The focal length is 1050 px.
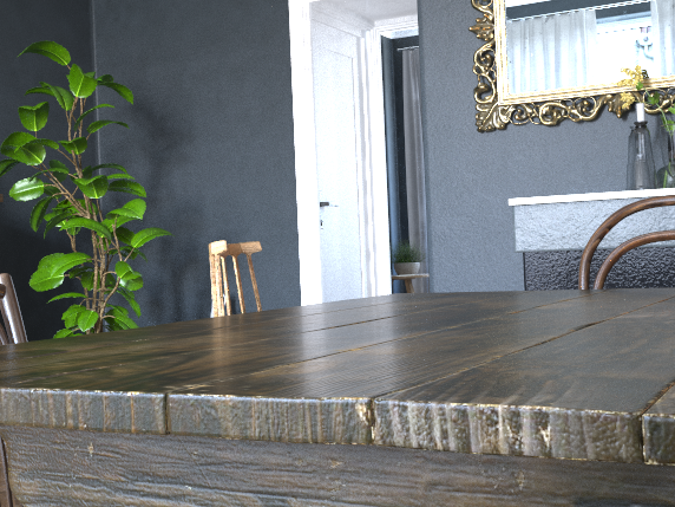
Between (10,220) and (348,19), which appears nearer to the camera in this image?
(10,220)

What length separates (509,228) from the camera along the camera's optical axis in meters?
4.00

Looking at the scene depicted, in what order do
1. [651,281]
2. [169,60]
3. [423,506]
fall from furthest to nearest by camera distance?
1. [169,60]
2. [651,281]
3. [423,506]

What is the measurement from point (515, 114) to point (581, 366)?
3254mm

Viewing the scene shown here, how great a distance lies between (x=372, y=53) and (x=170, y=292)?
1.92 m

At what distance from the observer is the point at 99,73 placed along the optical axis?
245 inches

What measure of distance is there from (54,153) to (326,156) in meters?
1.55

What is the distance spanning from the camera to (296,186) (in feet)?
18.4

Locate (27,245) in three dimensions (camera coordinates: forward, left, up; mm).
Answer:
(5646, 1705, 45)

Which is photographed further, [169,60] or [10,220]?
[169,60]

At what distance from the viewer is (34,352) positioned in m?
1.12

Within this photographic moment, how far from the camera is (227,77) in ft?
19.1

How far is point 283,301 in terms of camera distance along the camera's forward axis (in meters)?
5.71

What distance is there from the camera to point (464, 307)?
169 centimetres

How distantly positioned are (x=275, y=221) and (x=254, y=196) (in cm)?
19

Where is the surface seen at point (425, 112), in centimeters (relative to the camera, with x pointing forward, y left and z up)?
(413, -34, 55)

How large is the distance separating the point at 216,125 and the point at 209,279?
87 cm

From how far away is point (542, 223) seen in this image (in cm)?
333

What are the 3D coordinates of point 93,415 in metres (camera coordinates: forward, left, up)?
(0.76, 0.18, -0.12)

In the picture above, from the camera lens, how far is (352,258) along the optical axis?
6.18 m

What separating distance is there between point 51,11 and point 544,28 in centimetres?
317

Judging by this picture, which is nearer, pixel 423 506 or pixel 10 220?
pixel 423 506

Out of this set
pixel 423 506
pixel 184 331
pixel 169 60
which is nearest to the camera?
pixel 423 506
